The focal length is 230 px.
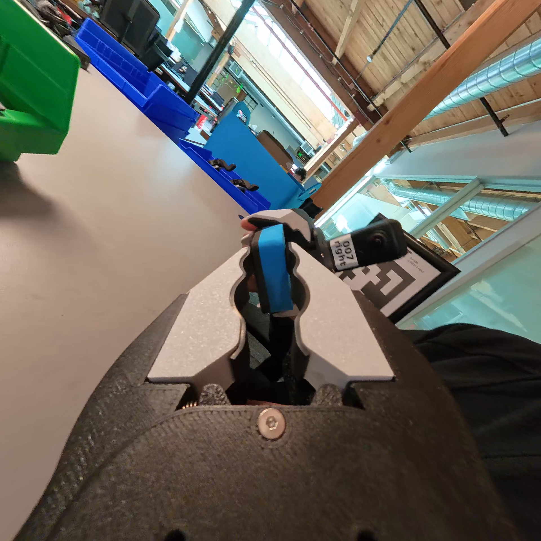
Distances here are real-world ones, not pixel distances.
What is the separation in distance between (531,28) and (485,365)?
11.972 ft

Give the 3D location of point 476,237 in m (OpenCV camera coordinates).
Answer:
(3.558, -0.576, 3.918)

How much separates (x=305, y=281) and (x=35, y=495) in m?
0.143

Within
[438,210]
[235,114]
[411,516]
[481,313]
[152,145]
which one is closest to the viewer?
[411,516]

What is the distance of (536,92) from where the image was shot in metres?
2.497

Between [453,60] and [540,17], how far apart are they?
1841mm

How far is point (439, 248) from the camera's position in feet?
13.624

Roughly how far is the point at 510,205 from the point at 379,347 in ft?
12.850

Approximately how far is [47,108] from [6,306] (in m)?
0.163

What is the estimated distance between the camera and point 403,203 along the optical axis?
13.851 ft

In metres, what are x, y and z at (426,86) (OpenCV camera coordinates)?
(0.934, -1.101, 1.357)

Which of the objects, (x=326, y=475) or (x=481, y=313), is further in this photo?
(x=481, y=313)

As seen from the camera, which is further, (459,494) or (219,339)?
(219,339)

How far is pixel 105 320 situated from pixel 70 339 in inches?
0.94

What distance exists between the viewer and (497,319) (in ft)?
5.000

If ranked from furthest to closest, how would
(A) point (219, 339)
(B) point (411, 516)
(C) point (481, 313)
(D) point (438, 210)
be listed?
(D) point (438, 210), (C) point (481, 313), (A) point (219, 339), (B) point (411, 516)

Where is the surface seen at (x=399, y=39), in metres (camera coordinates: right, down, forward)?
(1.947, -3.487, 3.428)

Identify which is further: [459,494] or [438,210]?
[438,210]

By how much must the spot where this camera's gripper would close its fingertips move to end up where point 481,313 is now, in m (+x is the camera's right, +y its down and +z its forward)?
(1.504, 0.325, 1.469)

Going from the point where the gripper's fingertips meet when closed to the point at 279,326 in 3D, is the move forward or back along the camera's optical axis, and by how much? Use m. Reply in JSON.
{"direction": "forward", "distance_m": 0.267}

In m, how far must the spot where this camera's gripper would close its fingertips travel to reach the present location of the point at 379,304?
0.518

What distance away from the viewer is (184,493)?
0.041m

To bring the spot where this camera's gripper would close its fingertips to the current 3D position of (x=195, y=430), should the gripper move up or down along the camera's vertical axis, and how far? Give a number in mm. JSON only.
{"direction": "down", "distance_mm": 51}

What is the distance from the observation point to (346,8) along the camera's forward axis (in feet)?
12.127

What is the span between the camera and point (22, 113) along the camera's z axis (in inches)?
6.53

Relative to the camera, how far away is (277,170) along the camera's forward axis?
0.797 metres

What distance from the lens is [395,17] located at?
3.189m
